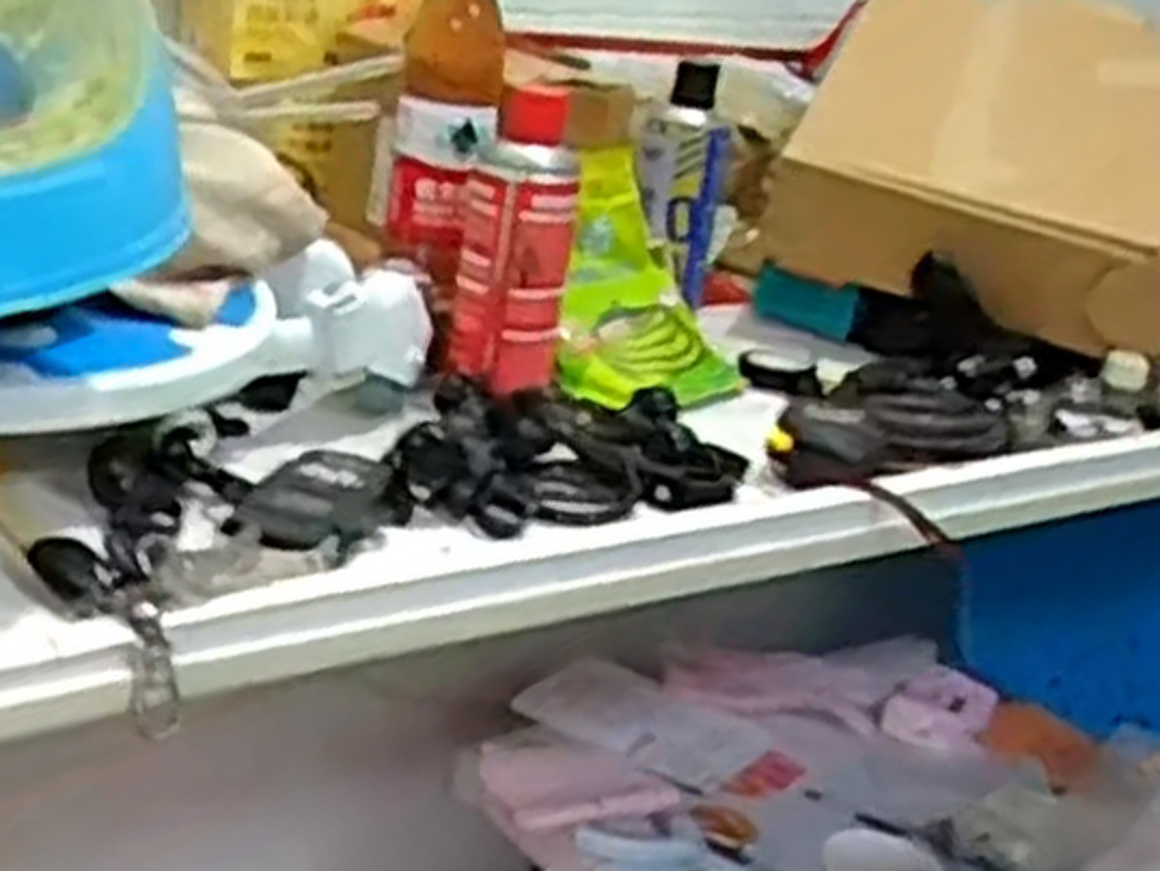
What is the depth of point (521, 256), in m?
0.942
